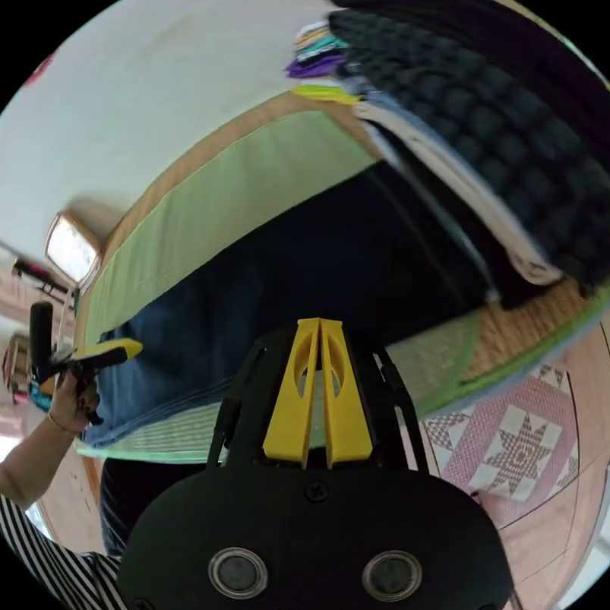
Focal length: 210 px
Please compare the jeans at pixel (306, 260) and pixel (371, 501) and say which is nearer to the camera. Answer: I'd say pixel (371, 501).
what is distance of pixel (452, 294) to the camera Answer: It's about 223 mm away.
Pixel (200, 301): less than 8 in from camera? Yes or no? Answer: No
